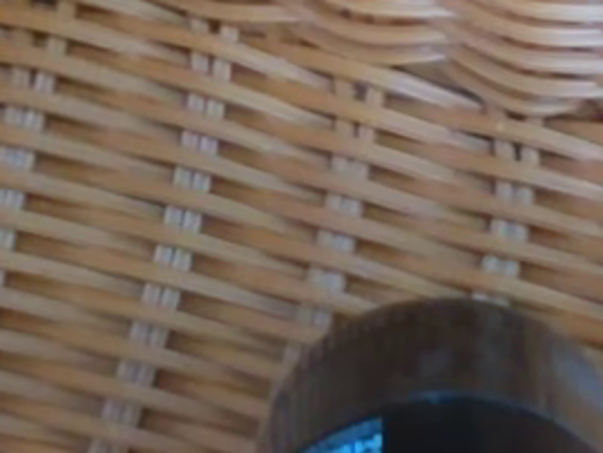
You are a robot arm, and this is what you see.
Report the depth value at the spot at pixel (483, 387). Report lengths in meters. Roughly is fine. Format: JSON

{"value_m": 0.15}

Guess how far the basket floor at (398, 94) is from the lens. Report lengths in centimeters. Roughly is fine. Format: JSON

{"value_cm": 20}

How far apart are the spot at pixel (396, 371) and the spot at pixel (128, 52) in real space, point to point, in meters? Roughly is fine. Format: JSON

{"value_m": 0.07}

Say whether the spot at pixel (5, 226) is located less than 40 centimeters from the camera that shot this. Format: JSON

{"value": true}

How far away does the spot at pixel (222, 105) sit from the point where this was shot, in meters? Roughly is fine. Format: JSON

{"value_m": 0.20}

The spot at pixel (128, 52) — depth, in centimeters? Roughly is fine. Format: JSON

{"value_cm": 20}

